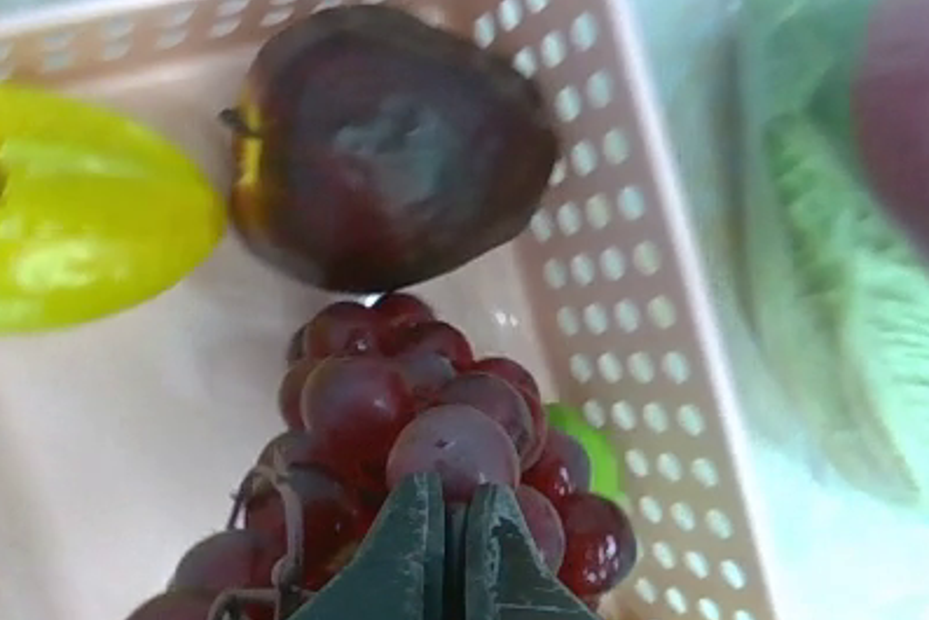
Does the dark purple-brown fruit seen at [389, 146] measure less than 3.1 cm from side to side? no
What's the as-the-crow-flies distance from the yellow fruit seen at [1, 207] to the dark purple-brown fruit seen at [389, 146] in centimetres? 8.7
